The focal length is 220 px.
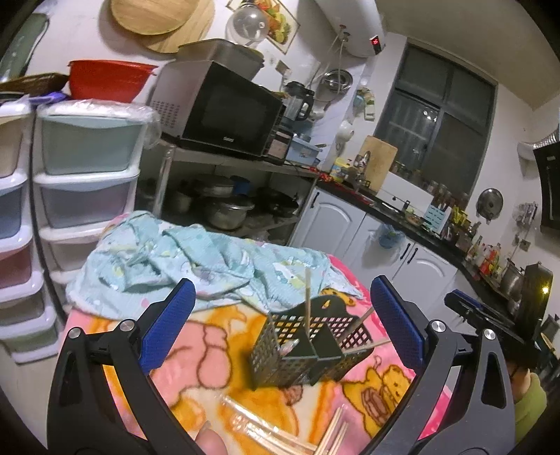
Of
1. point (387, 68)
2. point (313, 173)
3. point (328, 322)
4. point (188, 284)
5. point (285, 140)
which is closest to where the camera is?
point (188, 284)

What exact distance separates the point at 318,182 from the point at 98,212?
1.372 m

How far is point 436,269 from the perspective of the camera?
118.7 centimetres

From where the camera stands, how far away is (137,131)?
0.452 m

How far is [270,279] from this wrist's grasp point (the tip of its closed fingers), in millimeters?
376

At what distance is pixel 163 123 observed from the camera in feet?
1.928

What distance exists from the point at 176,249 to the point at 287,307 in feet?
0.925

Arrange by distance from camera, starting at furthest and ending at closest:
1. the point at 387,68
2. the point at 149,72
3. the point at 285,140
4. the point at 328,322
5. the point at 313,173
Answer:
1. the point at 387,68
2. the point at 313,173
3. the point at 285,140
4. the point at 149,72
5. the point at 328,322

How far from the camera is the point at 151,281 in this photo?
1.090 ft

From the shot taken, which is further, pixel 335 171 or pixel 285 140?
pixel 335 171

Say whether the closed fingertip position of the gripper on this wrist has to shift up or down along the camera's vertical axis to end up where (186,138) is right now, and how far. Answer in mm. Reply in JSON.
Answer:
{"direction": "up", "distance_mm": 285}

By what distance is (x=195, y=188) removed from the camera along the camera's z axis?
0.943 m

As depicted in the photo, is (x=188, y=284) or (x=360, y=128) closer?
(x=188, y=284)

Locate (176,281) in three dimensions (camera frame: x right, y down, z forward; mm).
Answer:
(-199, 114, 374)

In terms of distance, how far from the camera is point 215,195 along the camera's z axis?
0.943 meters

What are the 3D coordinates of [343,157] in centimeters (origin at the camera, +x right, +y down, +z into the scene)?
(61.1, -62.8, 195.8)

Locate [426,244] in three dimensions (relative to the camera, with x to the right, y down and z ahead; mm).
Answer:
(999, 147, 1218)

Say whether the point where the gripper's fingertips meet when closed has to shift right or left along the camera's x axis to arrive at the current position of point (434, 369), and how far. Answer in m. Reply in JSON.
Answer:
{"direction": "right", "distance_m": 0.049}

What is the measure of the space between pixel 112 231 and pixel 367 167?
1.943 metres

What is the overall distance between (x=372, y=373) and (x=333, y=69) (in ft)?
6.862

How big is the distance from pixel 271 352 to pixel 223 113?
0.660 meters

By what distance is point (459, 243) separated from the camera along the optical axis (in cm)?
139.0

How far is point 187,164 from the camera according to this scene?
3.258 feet

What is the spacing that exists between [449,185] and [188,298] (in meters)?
2.232

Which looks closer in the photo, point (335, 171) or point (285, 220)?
point (285, 220)

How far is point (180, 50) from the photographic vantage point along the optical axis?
0.568 m

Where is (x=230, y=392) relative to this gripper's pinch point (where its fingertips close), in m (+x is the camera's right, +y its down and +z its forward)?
(-0.073, 0.219, 0.112)
